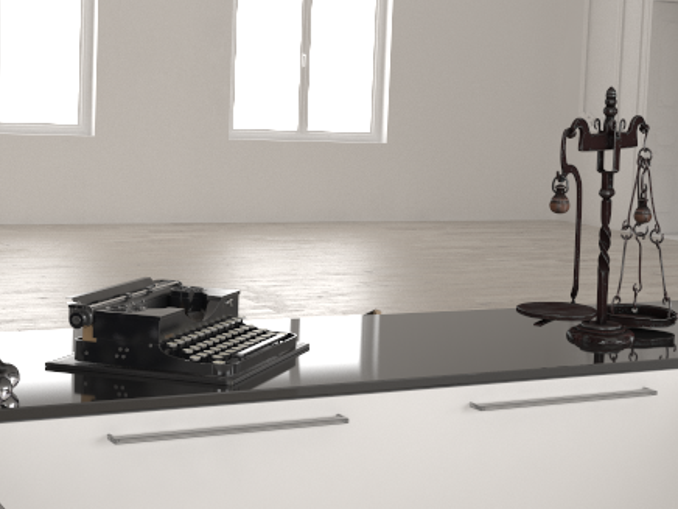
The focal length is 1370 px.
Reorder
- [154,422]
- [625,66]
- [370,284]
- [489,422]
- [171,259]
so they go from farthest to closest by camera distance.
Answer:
[625,66]
[171,259]
[370,284]
[489,422]
[154,422]

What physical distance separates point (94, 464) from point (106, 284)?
734 centimetres

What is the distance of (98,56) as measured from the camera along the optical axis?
42.4 feet

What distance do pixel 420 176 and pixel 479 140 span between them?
828 mm

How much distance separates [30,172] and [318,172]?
293cm

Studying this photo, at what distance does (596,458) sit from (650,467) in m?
0.13

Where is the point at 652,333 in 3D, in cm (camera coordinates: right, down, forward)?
(62, 16, 271)

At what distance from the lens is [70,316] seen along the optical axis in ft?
7.14

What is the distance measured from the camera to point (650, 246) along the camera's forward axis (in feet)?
42.6

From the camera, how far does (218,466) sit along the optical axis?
2.07 metres

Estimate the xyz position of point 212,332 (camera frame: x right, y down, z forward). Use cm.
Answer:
(-21, 13, 232)

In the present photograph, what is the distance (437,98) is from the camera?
14.6 metres

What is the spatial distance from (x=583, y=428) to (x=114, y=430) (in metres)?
0.84

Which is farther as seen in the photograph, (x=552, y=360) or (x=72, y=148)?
(x=72, y=148)

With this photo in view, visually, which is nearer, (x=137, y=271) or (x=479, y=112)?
(x=137, y=271)

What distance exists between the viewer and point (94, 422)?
1977mm

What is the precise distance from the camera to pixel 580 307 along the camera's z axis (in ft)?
8.21

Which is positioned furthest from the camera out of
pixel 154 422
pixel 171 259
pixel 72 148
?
pixel 72 148

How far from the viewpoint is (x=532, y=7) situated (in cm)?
1504

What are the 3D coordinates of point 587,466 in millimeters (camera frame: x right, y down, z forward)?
(434, 370, 2396)

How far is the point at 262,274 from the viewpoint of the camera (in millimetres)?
9976

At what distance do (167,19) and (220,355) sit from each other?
37.2 ft

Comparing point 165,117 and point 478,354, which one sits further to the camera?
point 165,117
